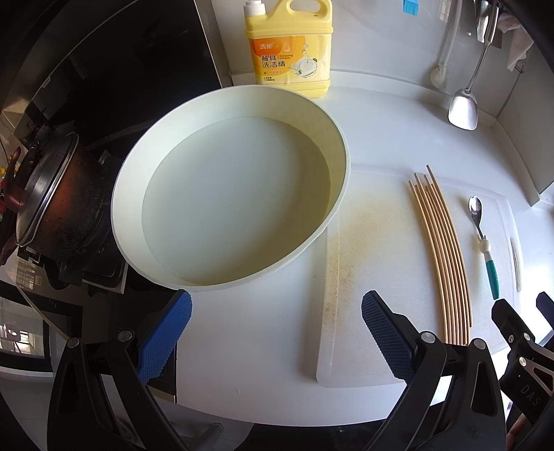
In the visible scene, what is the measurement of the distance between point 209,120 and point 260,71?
4.88 inches

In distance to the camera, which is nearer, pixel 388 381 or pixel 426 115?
pixel 388 381

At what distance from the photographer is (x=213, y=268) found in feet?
0.708

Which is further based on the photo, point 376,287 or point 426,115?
point 426,115

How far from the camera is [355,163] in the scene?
0.872ft

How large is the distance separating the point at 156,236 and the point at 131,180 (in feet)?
0.299

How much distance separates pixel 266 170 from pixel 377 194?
0.474 ft

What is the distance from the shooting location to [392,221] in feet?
0.746

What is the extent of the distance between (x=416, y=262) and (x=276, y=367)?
0.194 meters

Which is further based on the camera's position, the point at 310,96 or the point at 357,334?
the point at 310,96

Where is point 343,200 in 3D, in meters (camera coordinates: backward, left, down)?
(-0.245, -0.081, -0.037)

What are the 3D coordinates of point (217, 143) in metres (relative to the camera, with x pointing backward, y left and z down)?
(-0.285, 0.086, -0.129)

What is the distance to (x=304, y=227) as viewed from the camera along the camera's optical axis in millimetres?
224

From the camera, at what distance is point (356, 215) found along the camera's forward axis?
0.236m

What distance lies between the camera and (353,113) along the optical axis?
12.58 inches

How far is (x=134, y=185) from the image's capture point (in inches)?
9.67

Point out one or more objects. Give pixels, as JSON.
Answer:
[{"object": "spoon", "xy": [482, 243]}, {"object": "dark pot", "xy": [52, 201]}]

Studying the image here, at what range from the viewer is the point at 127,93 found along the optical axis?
29.5 centimetres
